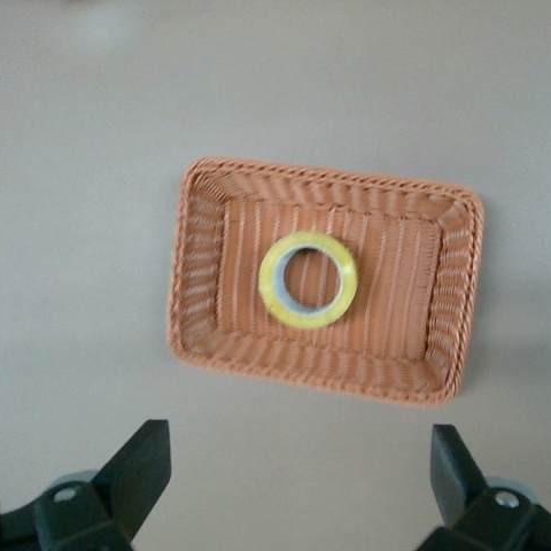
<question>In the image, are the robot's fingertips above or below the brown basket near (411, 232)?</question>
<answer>below</answer>
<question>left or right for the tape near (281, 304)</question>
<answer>left</answer>
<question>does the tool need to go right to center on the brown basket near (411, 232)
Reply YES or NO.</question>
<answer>YES</answer>
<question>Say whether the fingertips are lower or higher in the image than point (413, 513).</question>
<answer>higher</answer>
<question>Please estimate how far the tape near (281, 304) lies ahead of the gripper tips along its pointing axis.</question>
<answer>~36.7 cm</answer>
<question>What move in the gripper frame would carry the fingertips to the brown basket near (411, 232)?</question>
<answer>right by 10.9 cm, up by 8.7 cm, forward by 38.5 cm</answer>
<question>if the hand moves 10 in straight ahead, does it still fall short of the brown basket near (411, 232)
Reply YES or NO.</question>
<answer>YES</answer>
